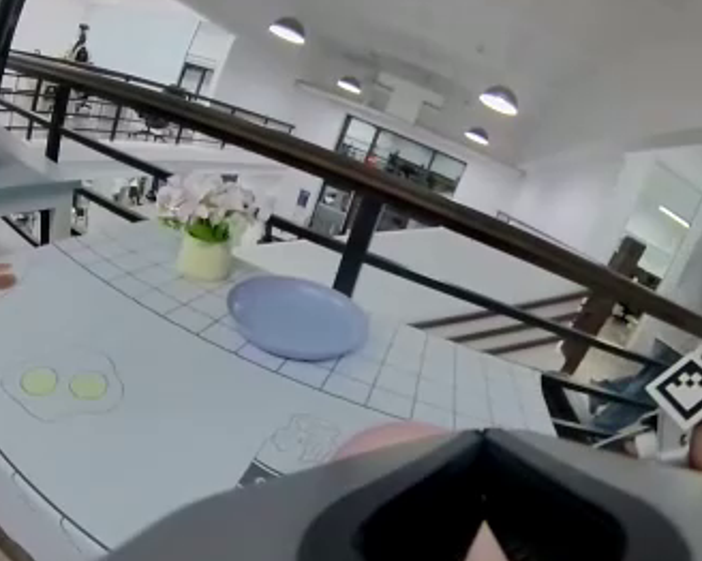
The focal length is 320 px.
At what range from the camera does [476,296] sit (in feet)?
2.856

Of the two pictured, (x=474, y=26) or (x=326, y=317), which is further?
(x=474, y=26)

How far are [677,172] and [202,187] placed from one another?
4.485 m

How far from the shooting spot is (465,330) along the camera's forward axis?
2.356 meters

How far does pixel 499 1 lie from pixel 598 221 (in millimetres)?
2931

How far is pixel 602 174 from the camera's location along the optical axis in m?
2.811

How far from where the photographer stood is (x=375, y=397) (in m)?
0.479

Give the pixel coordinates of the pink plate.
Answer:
(390, 433)

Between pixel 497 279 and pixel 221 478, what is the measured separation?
2.265m

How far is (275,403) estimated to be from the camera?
16.70 inches

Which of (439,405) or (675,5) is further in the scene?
(675,5)

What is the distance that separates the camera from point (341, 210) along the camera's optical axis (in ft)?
25.087

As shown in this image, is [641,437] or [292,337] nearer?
[641,437]

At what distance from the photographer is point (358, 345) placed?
0.596 m

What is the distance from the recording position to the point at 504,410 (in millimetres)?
502

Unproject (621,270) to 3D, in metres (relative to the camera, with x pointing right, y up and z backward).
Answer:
(2.001, 0.073, -1.834)

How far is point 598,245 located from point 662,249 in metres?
1.125

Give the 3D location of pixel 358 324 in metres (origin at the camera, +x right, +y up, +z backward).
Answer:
(0.013, -0.087, -0.651)
